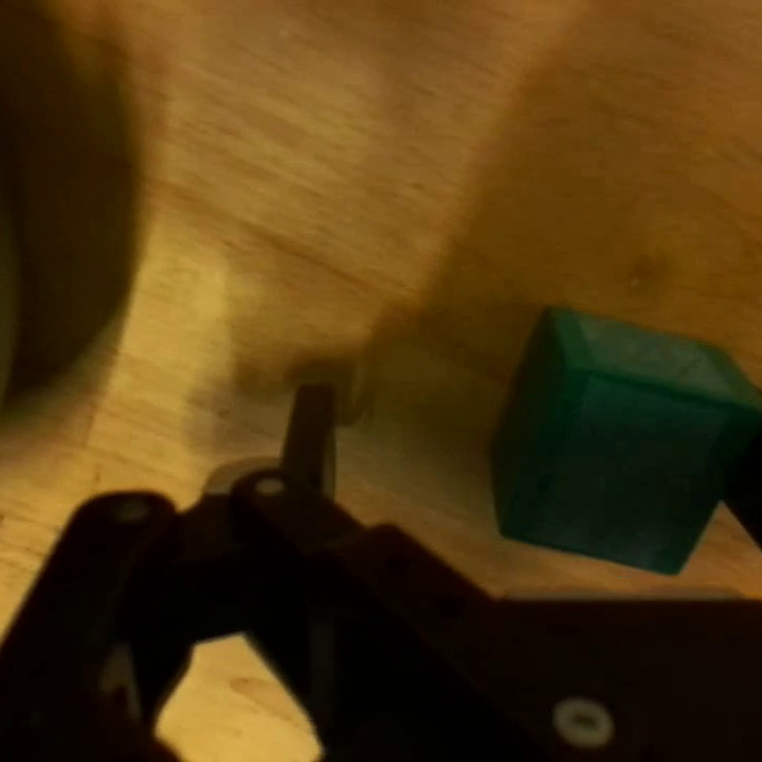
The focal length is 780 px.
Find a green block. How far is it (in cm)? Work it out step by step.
Position in the image: (636, 414)
Opposite edges: (503, 414), (733, 471)
Size in pixels = sqrt((733 - 503)^2 + (471 - 414)^2) = 237 px
Real size ≈ 4.2 cm
Distance from the camera = focal length * real size / size in pixels = 780 * 4.2 / 237 = 13.8 cm
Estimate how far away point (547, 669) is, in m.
0.073
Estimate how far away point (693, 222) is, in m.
0.140
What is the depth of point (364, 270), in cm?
14.9
